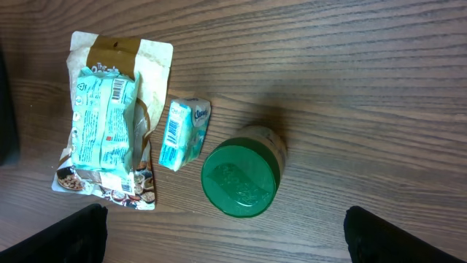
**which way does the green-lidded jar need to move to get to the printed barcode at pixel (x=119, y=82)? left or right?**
left

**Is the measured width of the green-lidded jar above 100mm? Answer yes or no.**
no

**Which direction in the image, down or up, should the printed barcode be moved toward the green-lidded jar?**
down

